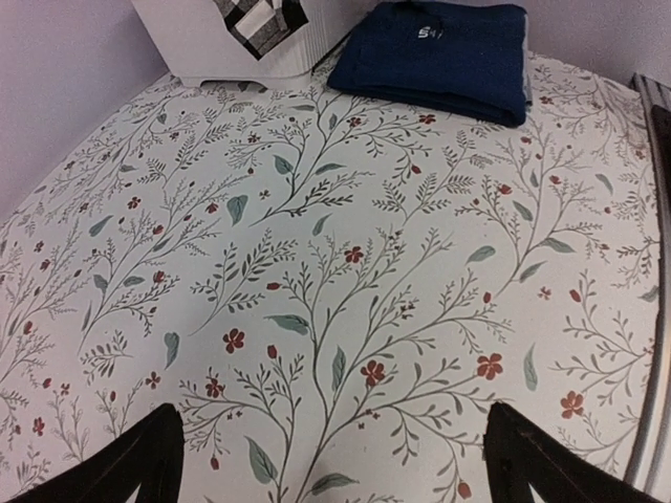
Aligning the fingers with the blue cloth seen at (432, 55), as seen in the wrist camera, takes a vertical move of 12.9 cm up.
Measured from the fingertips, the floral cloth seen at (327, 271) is 16.4 cm away.
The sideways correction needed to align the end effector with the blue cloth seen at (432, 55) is 10.7 cm to the right.
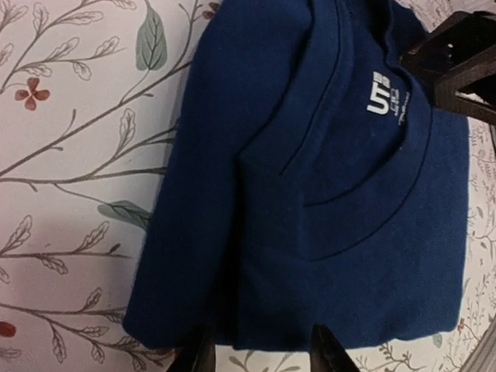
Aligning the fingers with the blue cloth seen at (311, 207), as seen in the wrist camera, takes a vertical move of 2.7 cm up.
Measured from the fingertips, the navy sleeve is 10.2 cm away.
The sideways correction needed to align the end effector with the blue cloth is 1.9 cm to the right.
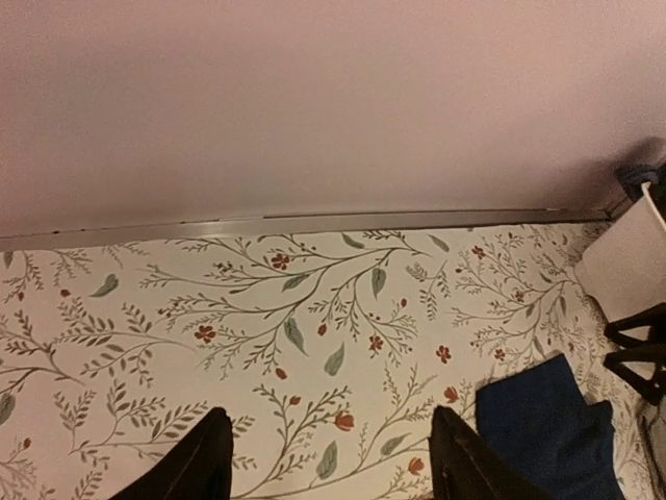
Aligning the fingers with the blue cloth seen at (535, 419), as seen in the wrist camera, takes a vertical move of 20.3 cm down.
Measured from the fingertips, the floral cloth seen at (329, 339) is 19.5 cm away.
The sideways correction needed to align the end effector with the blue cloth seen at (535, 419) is 21.3 cm to the right.
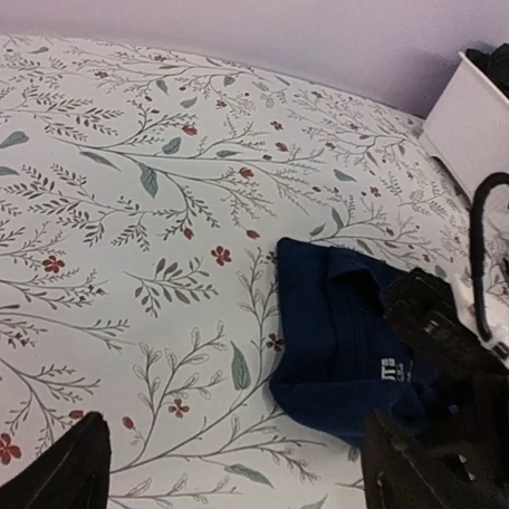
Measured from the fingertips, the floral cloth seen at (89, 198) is 23.8 cm away.
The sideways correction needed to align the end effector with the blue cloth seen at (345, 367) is 7.8 cm to the right.
